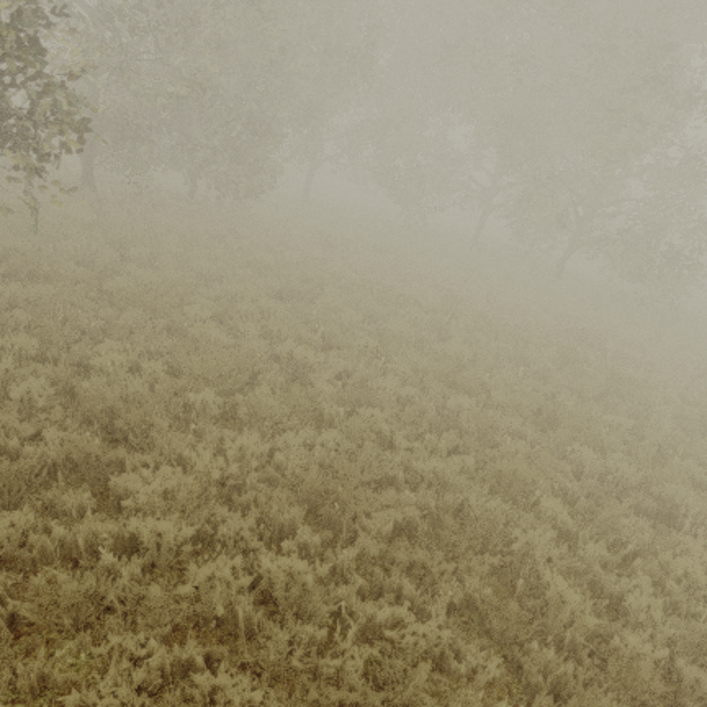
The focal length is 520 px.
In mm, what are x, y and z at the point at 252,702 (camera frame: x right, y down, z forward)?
(-708, 2465, 3466)

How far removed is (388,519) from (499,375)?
5939 mm

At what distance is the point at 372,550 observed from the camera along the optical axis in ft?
17.2

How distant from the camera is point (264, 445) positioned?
6.36 meters

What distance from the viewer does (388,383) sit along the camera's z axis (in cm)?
885

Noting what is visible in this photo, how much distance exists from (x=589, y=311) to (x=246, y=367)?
14793 millimetres

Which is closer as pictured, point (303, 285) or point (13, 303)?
point (13, 303)

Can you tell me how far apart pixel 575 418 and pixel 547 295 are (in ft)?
41.2

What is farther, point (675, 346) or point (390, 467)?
point (675, 346)

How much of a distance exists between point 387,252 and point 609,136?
851 centimetres

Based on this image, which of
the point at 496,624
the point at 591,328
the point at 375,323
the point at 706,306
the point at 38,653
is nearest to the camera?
the point at 38,653

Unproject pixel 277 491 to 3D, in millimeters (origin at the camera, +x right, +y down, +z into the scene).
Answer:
(-803, 1476, 5409)

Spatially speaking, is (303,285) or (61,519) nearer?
(61,519)

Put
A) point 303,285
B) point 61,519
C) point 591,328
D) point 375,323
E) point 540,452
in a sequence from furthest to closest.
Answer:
point 591,328, point 303,285, point 375,323, point 540,452, point 61,519

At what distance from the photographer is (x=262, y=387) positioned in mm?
7719

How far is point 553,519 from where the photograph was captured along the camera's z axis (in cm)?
661

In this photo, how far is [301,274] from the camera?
15191 millimetres

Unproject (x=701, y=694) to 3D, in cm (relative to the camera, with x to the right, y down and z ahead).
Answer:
(305, 300, 436)

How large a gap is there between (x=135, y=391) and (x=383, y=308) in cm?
742

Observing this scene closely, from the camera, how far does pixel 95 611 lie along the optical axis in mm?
4185

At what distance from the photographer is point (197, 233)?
16.7 meters

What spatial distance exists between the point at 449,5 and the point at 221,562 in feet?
82.5

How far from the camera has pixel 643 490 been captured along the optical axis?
7.60m
